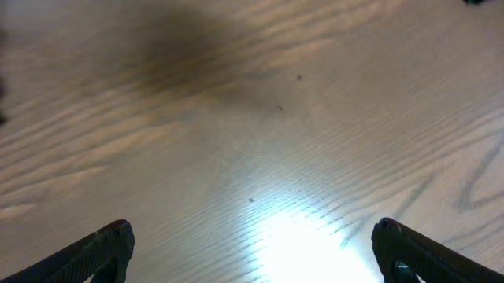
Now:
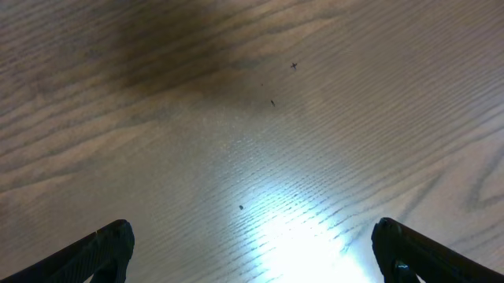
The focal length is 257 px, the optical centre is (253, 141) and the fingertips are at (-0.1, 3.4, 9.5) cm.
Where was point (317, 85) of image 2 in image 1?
[320, 94]
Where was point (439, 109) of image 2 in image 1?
[429, 118]
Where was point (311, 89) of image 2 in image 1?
[314, 97]
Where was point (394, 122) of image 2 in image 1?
[389, 128]
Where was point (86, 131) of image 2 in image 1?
[120, 130]
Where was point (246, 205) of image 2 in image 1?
[255, 198]
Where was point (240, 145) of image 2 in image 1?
[251, 144]
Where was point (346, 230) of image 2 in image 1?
[346, 225]
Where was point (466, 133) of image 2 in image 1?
[455, 139]
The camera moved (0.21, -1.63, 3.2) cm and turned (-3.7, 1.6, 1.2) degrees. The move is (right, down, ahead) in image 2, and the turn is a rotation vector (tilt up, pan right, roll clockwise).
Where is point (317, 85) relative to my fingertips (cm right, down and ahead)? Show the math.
Same point in image 1: (320, 94)
Lens distortion: small
With the camera's turn undone = (320, 94) rotated by (3.7, -1.6, -1.2) degrees = (312, 76)
Parallax in y = 76 - 85 = -9 px, too small to triangulate
Depth by eye ≈ 23.3 cm
Right of the camera = (x - centre x) · depth / focal length = (317 - 253) · 23.3 / 257 = 5.8 cm
Down from the camera = (y - centre y) · depth / focal length = (85 - 141) · 23.3 / 257 = -5.1 cm
Offset = (right, down, depth) - fingertips = (5.8, -5.1, 23.3) - (-0.1, 3.4, 9.5) = (5.9, -8.5, 13.8) cm
If I closed now, would that point be between the fingertips? no
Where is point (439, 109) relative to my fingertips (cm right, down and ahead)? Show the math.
Same point in image 1: (429, 118)
Lens distortion: small
With the camera's turn undone = (429, 118) rotated by (3.7, -1.6, -1.2) degrees = (419, 98)
Parallax in x = 419 - 439 = -20 px
Pixels from centre = 419 - 253 = 166 px
Depth = (focal length · move right - pixels from centre · move ahead) / parallax = (257 · 0.21 - 166 · 3.2) / (-20) = (53.97 - 531.2) / (-20) = -477.23 / (-20) = 23.9 cm
Right of the camera ≈ 17.5 cm
Down from the camera ≈ -3.0 cm
Offset = (right, down, depth) - fingertips = (17.5, -3.0, 23.9) - (-0.1, 3.4, 9.5) = (17.6, -6.4, 14.4) cm
If I closed now, would that point be between the fingertips? no
